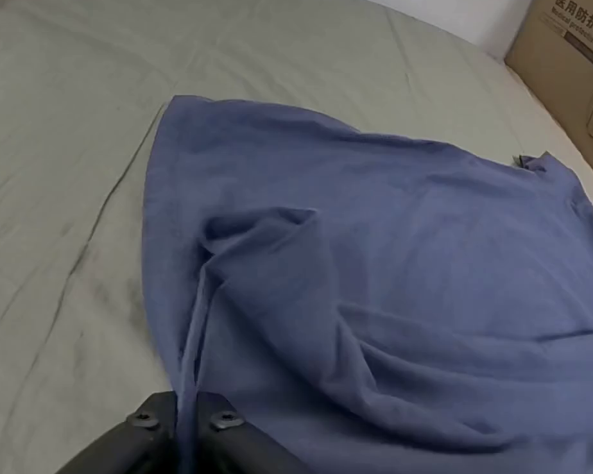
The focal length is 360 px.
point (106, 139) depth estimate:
9.9in.
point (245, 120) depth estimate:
11.7in.
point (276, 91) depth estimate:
14.5in.
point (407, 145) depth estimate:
13.9in.
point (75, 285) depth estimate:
7.0in.
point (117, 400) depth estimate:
5.9in.
